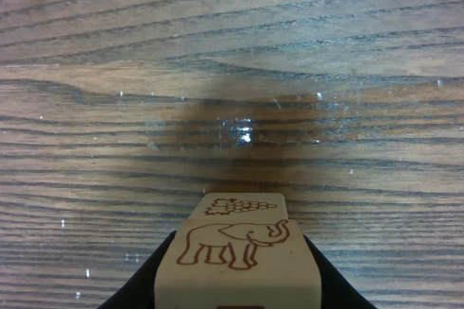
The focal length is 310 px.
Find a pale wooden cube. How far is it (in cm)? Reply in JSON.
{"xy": [236, 265], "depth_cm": 6.2}
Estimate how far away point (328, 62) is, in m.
0.110
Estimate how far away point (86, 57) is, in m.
0.117
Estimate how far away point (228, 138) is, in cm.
11.6
